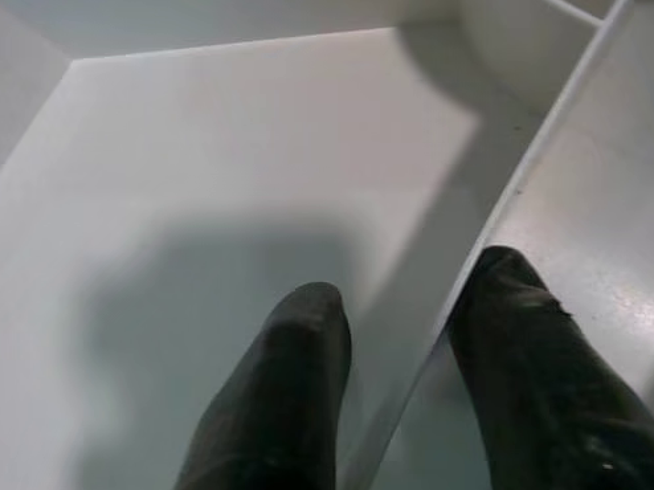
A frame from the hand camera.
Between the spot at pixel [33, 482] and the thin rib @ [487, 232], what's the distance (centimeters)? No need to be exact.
about 12 centimeters
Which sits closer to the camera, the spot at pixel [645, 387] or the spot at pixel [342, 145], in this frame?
the spot at pixel [645, 387]
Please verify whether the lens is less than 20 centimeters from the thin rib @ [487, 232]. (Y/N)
Y
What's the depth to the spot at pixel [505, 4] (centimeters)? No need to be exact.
about 11 centimeters
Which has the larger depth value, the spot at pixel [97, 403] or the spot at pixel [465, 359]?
the spot at pixel [97, 403]
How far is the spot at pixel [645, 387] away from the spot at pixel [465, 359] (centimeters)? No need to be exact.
about 4 centimeters
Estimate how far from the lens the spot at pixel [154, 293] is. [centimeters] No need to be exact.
about 14 centimeters
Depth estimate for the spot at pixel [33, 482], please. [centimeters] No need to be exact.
about 13 centimeters
